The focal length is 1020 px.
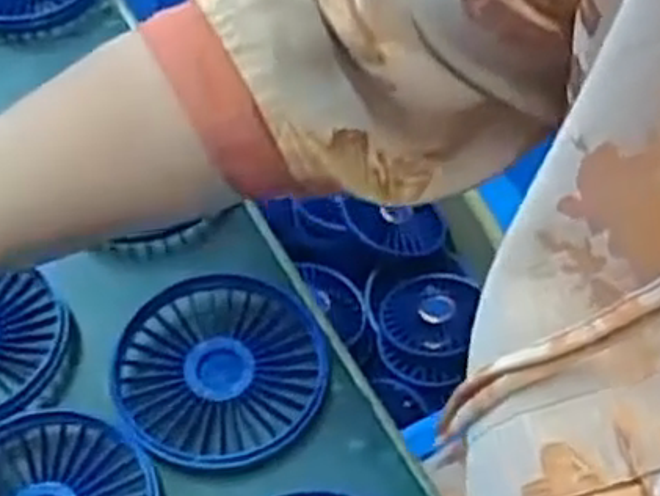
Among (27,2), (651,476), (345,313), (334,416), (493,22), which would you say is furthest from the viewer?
(345,313)

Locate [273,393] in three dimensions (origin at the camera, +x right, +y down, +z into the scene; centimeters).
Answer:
(-2.3, 6.0, 42.2)

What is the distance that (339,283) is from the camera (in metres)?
0.795

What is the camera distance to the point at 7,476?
0.408m

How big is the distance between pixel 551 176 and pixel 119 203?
15.4 cm

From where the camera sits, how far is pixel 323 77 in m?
0.373

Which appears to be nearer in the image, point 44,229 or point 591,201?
point 591,201

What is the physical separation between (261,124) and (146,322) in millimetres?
120

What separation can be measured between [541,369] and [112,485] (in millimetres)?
205

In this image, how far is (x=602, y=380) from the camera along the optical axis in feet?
0.859

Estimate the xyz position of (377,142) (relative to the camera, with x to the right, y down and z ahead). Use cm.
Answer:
(1.8, -4.0, 38.7)

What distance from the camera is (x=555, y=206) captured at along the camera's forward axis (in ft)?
0.856

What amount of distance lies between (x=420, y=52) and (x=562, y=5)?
58 millimetres

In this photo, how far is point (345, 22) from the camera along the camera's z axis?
1.161 ft

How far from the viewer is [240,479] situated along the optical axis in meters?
0.402

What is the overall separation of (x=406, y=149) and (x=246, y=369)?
4.53 inches

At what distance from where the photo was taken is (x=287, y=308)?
442 mm

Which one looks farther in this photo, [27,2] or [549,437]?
[27,2]

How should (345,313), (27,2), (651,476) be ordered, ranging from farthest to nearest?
(345,313), (27,2), (651,476)

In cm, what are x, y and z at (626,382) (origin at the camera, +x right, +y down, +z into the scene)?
(7.7, 3.5, 26.1)

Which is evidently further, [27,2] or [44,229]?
[27,2]

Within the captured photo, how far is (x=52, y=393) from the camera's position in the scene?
431 millimetres

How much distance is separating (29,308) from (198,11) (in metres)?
0.167
